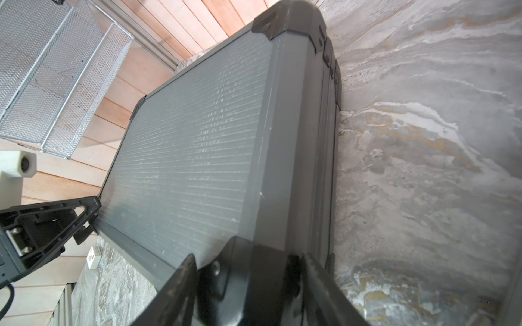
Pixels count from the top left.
Is the larger dark grey case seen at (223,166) to the gripper's left or to its right?
(1) left (2) right
Answer:
1
Am I supposed to move up or down in my camera frame to point at the larger dark grey case?
(1) down (2) up
Answer:
2
What is the projected distance from the fingertips to the larger dark grey case along the approach direction?
(1) 1.7 inches (2) 0.8 inches (3) 3.5 inches (4) 0.4 inches
Answer:
1
